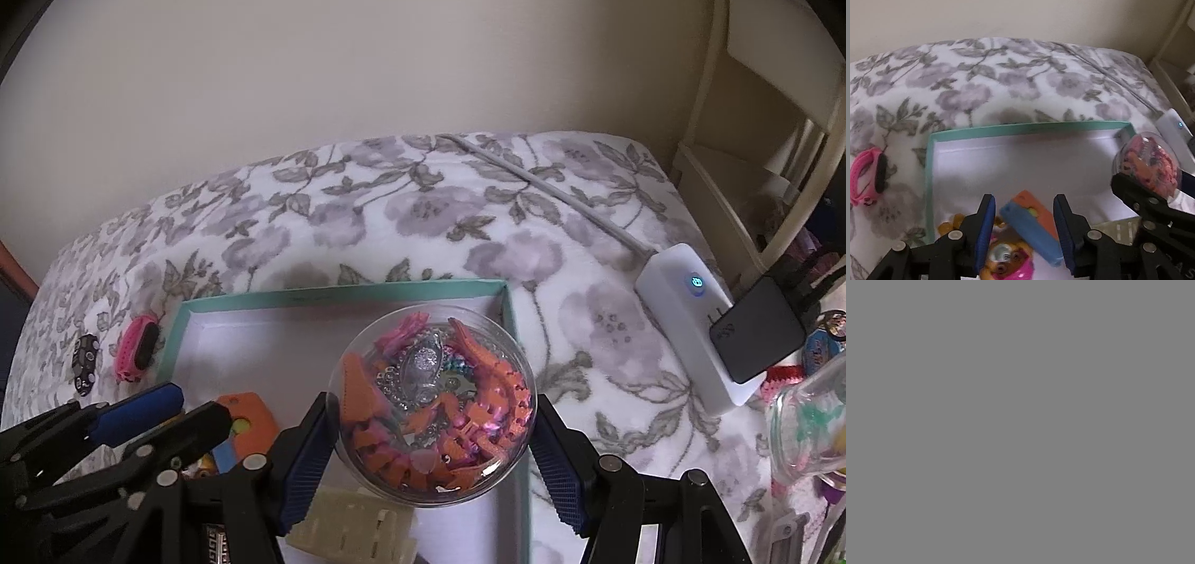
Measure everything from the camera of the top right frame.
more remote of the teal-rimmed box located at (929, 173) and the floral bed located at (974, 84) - The floral bed.
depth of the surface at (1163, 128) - 25.7 cm.
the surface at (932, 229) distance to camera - 13.3 cm.
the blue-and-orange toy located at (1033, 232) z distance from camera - 13.0 cm.
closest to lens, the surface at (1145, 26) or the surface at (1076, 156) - The surface at (1076, 156).
